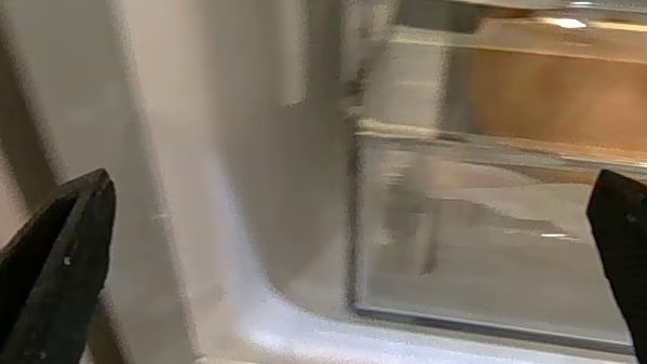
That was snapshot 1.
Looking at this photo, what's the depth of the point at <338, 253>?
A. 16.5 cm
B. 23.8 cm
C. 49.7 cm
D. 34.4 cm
B. 23.8 cm
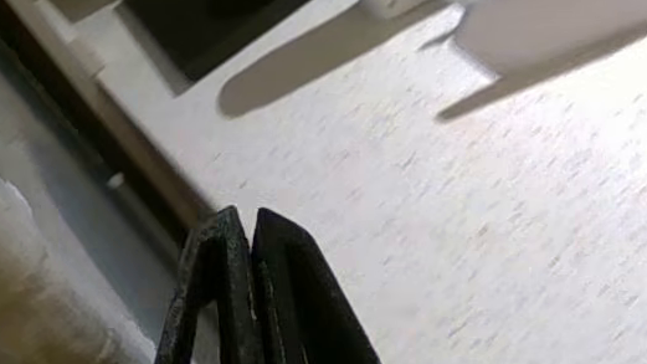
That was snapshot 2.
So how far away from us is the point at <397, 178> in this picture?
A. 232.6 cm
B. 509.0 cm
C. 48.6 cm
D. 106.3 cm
C. 48.6 cm
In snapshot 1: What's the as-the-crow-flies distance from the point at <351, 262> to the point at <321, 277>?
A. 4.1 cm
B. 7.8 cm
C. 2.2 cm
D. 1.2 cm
D. 1.2 cm
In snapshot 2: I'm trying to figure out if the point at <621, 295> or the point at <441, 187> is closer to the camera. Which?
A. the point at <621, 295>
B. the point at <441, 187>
A. the point at <621, 295>
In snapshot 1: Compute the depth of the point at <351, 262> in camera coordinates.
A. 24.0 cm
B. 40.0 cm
A. 24.0 cm
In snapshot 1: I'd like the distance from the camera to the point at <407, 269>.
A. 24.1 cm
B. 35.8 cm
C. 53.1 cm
A. 24.1 cm
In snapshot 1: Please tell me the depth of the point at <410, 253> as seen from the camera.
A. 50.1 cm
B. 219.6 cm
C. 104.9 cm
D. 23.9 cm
D. 23.9 cm
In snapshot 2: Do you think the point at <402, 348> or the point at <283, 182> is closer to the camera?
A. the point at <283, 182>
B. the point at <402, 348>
B. the point at <402, 348>
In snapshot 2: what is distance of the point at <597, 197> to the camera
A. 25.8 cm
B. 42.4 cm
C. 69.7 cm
B. 42.4 cm
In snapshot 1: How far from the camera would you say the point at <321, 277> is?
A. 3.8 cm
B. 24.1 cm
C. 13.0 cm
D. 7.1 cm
B. 24.1 cm
